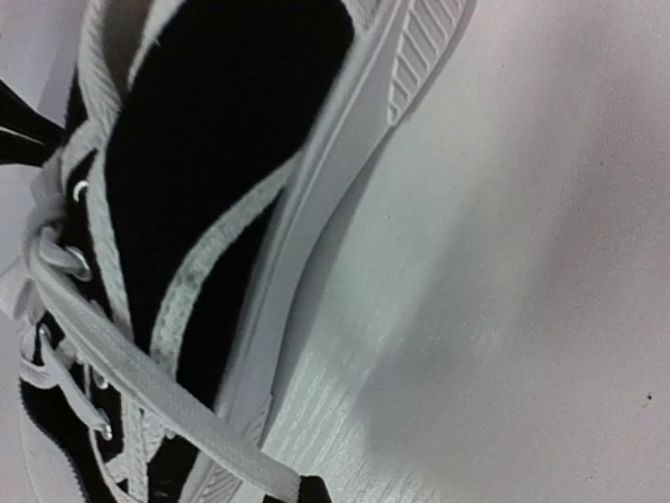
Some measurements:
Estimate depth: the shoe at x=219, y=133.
Somewhere near 7.4 centimeters.
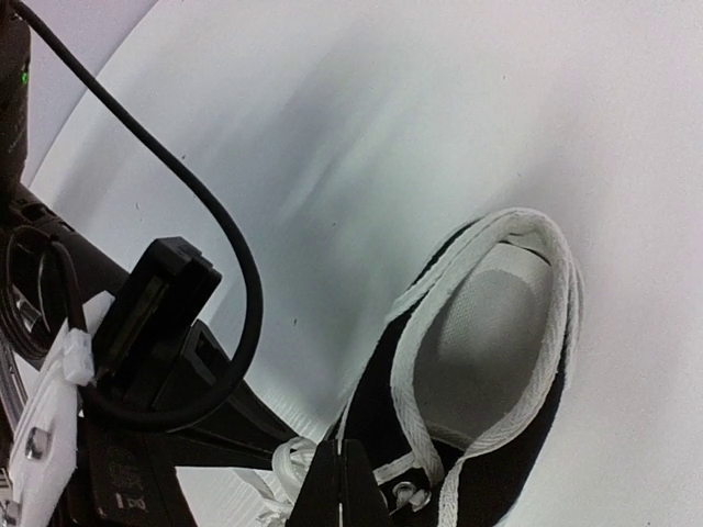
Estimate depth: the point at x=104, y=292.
Somewhere near 11.4 centimeters.
